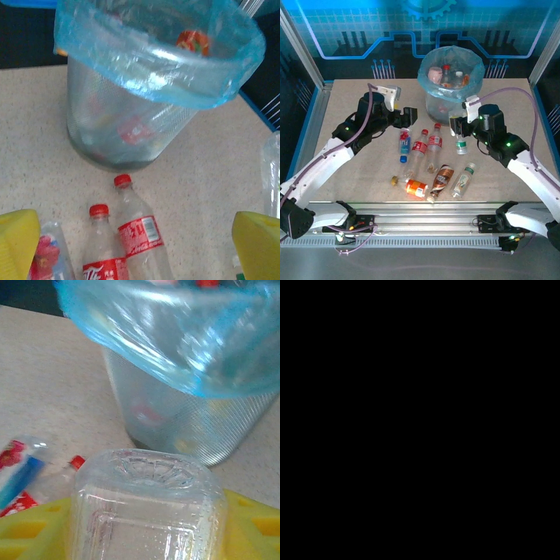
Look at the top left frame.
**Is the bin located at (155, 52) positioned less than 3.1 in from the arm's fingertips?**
No

